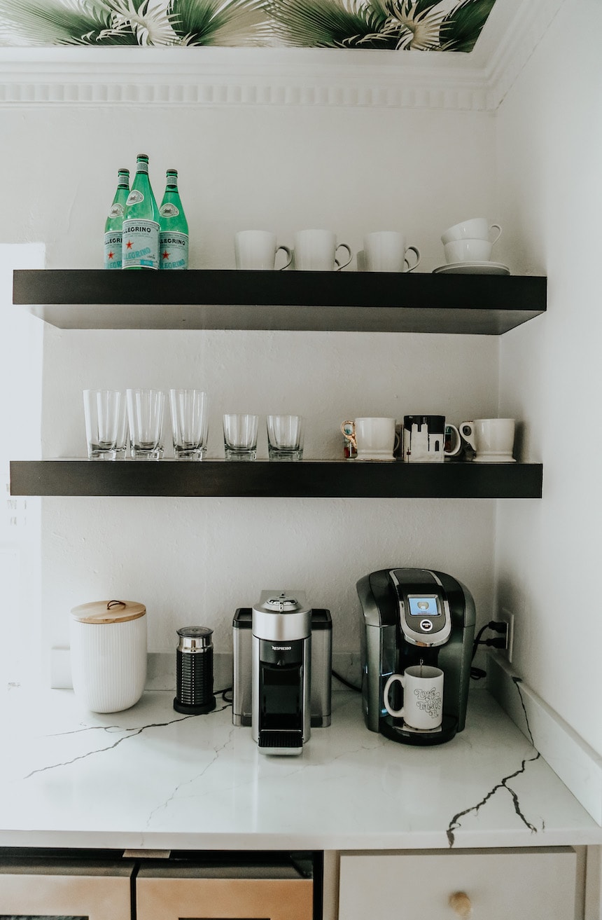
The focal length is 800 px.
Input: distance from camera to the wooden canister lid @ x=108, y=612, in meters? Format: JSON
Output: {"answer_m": 1.79}
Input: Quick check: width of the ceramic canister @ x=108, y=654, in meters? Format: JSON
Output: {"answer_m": 0.16}
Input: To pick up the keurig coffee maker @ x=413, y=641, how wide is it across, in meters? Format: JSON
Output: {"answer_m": 0.23}
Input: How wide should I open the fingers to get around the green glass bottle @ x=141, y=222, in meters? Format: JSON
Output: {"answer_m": 0.07}
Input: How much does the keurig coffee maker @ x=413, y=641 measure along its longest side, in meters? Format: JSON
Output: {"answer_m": 0.37}
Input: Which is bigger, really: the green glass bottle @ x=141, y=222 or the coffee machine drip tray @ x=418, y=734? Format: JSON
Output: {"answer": "green glass bottle"}
